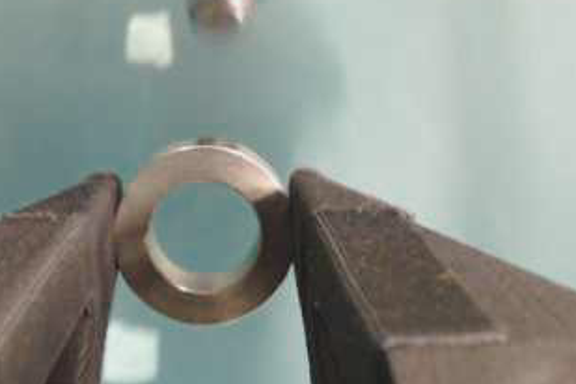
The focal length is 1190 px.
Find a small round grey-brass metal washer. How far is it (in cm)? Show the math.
Pixel: (196, 297)
Edge pixels: (203, 140), (203, 323)
Apparent size = 323 - 140 = 183 px
Physical size ~ 2.5 cm
Depth = focal length * physical size / apparent size = 1190 * 2.5 / 183 = 16.3 cm
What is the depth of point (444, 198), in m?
0.291
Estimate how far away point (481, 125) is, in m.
0.306
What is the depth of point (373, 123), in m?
0.301
